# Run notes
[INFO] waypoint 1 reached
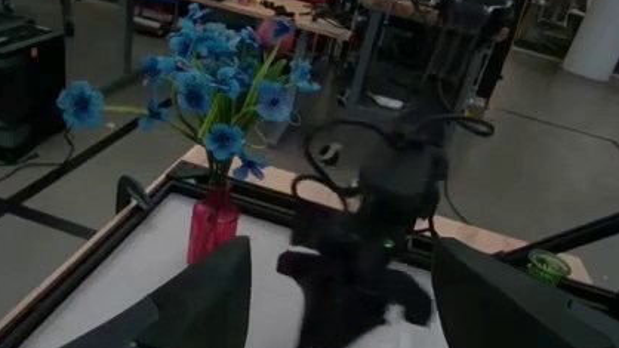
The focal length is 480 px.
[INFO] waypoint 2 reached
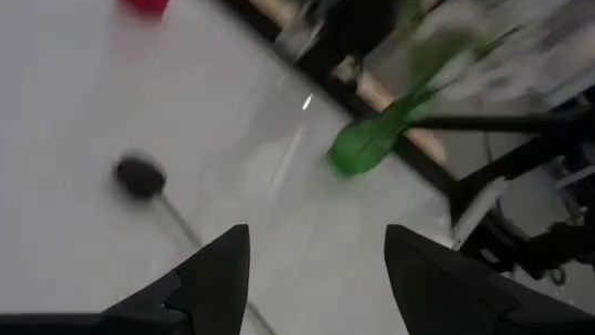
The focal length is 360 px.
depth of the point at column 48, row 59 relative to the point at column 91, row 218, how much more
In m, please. My estimate is 0.05 meters.
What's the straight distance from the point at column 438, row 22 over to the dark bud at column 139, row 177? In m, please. Just about 0.32 meters.
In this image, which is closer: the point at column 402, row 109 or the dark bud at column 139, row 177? Pretty sure it's the dark bud at column 139, row 177.
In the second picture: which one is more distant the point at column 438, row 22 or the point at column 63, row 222 The more distant is the point at column 438, row 22.
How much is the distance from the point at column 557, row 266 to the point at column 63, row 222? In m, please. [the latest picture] About 0.87 meters apart.
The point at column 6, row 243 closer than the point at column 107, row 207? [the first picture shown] yes
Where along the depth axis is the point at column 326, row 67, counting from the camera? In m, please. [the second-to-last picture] Maybe 4.12 meters.
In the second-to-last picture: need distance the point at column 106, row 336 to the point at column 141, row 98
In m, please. ~3.43 meters
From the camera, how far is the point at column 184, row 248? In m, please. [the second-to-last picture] Its depth is about 0.67 meters.
